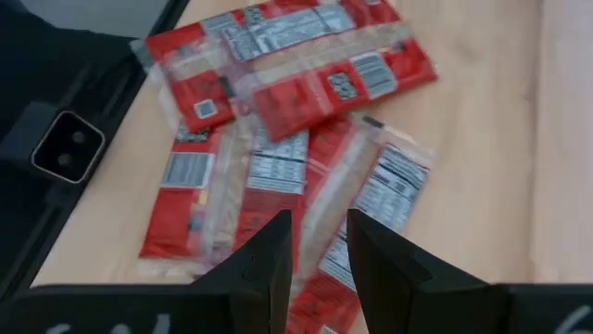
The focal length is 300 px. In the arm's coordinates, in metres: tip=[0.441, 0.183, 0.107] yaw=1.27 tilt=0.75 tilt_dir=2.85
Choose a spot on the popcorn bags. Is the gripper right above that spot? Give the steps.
Popcorn bags: at (288, 139)
Spot straight below the gripper: (312, 251)
Offset right in the picture ≈ -0.017 m
Offset up in the picture ≈ 0.081 m
Picture right, in the arm's axes = (cos(yaw), sin(yaw)) = (cos(1.27), sin(1.27)) = (0.296, 0.955)
Picture up, in the arm's axes = (-sin(yaw), cos(yaw)) = (-0.955, 0.296)
Move = offset right · picture right + offset up · picture up = -0.017 · (0.296, 0.955) + 0.081 · (-0.955, 0.296) = (-0.082, 0.008) m
Goal = tip + move = (0.441, 0.183) + (-0.082, 0.008) = (0.359, 0.191) m
Distance to move = √((-0.082)² + 0.008²) = 0.082 m
Lined up (within 0.02 m)? 0.082 ≥ 0.02, so no
